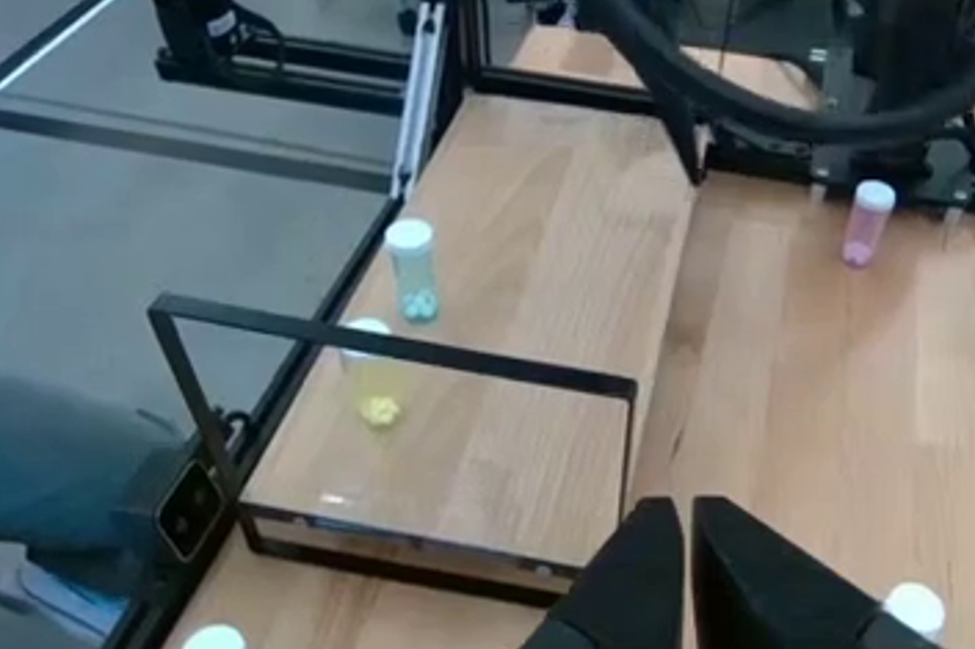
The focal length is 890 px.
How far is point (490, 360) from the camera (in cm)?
35.8
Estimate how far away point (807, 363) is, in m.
0.60
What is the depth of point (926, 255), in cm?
68.2
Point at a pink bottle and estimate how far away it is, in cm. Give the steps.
Position in the image: (874, 197)
Edges: (858, 265), (878, 184)
Size in pixels = √((878 - 858)² + (265 - 184)²) = 83 px
Physical size ≈ 6.2 cm
Depth = focal length × physical size / size in pixels = 890 × 6.2 / 83 = 66.5 cm
